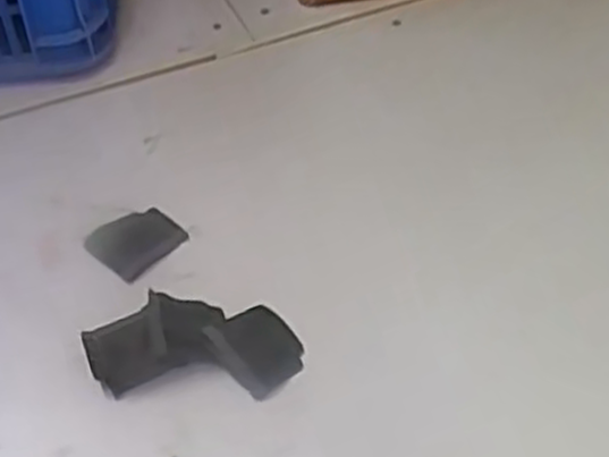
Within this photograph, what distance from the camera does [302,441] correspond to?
0.49 meters

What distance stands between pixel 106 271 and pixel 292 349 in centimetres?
13.8

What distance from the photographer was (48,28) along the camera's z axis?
734 millimetres

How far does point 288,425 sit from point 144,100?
0.33 meters

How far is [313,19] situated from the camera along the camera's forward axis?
31.67 inches

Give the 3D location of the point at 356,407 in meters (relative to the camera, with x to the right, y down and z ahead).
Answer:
(0.029, 0.101, 0.506)

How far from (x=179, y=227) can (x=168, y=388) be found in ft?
0.44

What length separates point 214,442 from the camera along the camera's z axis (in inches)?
19.46

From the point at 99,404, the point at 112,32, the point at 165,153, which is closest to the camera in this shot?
the point at 99,404

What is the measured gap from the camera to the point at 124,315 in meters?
0.54

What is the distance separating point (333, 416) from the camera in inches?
19.72

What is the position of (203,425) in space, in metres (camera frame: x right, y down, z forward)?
(-0.057, 0.111, 0.502)

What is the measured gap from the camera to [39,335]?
1.761 ft

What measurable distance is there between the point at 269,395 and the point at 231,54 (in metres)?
0.35

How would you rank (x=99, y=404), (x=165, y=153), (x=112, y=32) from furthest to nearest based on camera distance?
(x=112, y=32)
(x=165, y=153)
(x=99, y=404)

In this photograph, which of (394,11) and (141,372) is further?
(394,11)

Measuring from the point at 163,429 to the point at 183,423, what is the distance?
11 millimetres

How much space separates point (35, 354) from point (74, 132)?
23.2cm

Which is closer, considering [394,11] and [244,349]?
[244,349]

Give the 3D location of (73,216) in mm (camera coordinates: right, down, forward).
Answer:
(-165, -9, 640)

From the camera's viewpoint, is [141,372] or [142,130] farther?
[142,130]

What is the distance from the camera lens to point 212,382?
51.8cm

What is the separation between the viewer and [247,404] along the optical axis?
0.51 meters
